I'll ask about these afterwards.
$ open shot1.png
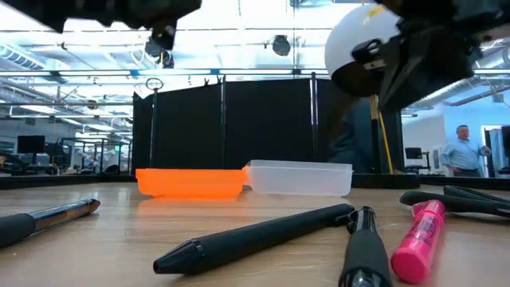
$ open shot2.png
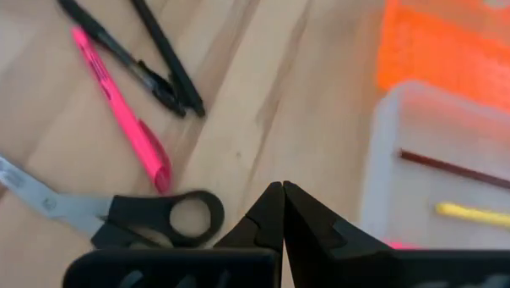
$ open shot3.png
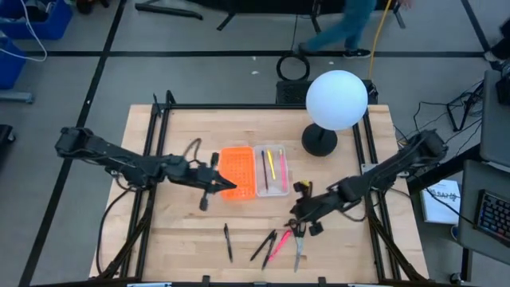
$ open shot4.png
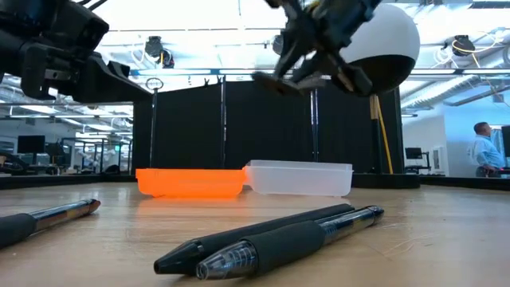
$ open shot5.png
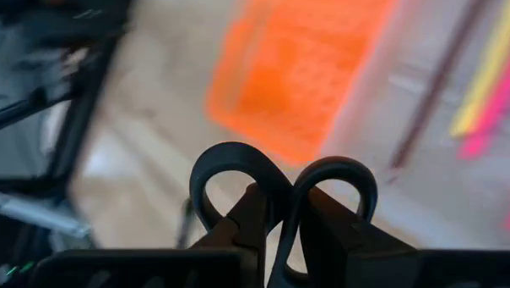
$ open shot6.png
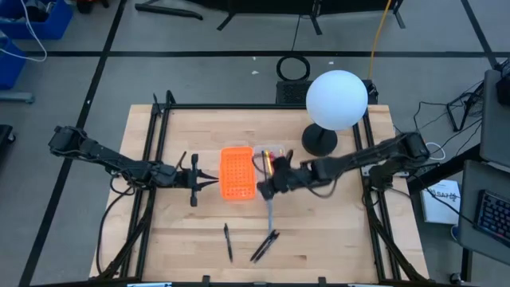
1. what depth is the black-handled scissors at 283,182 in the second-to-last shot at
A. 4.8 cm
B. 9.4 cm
B. 9.4 cm
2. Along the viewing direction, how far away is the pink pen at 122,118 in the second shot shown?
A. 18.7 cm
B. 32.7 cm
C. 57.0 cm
A. 18.7 cm
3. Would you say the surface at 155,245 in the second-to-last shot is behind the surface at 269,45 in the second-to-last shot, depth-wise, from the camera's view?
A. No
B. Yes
B. Yes
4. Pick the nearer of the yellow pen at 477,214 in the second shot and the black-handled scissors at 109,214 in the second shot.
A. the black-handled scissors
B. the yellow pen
A. the black-handled scissors
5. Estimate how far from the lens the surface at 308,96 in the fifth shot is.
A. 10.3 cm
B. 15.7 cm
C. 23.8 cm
C. 23.8 cm
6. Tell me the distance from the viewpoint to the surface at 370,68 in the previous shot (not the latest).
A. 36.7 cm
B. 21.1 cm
B. 21.1 cm
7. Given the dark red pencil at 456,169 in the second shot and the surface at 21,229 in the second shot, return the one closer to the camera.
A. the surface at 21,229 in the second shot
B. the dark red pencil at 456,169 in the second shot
A. the surface at 21,229 in the second shot
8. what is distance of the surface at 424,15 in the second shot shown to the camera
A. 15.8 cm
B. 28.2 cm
B. 28.2 cm
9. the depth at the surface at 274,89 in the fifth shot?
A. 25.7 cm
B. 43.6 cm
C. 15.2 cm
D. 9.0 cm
A. 25.7 cm
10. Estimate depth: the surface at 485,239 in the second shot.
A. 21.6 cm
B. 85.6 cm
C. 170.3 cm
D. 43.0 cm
A. 21.6 cm
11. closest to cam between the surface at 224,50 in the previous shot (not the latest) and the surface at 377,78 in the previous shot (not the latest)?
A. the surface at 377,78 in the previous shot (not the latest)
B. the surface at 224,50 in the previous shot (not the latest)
A. the surface at 377,78 in the previous shot (not the latest)
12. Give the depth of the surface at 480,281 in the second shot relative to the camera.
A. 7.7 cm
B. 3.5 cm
B. 3.5 cm
